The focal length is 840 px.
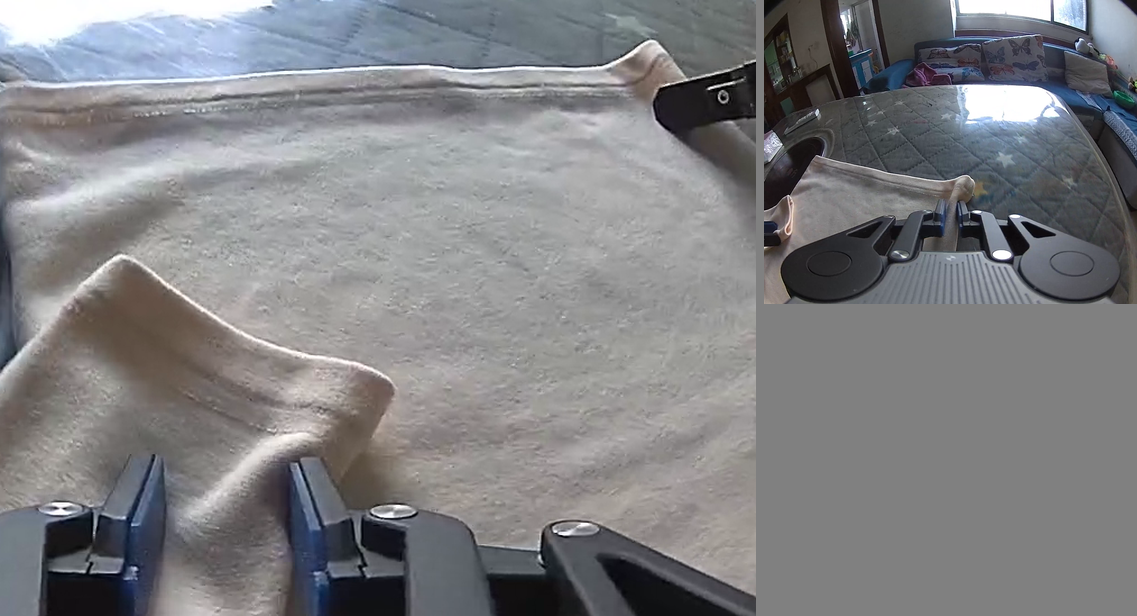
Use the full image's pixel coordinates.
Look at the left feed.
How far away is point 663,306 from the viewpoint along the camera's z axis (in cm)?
24.9

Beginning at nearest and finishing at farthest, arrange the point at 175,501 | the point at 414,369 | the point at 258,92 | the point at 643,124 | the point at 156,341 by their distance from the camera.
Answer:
the point at 175,501 → the point at 156,341 → the point at 414,369 → the point at 258,92 → the point at 643,124

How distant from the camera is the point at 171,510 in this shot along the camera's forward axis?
155mm

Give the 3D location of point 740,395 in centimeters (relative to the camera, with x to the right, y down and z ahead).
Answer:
(10.7, 2.6, 22.9)

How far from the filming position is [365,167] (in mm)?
266

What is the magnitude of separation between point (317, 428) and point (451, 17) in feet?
0.86

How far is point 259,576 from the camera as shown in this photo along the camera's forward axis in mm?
150

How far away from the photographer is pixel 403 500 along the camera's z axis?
174mm

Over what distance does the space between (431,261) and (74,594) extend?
164 millimetres

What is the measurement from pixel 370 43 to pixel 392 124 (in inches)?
2.87

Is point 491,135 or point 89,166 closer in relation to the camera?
point 89,166

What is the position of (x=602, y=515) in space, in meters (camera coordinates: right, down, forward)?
(0.053, 0.047, 0.183)

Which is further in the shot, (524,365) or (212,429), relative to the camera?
(524,365)

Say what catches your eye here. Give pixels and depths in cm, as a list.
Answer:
- cream garment (447, 292): 23.4 cm

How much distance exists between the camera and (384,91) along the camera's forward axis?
0.978 feet

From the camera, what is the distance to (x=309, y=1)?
1.182ft

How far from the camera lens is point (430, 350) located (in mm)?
218

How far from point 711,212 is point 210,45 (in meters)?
0.20
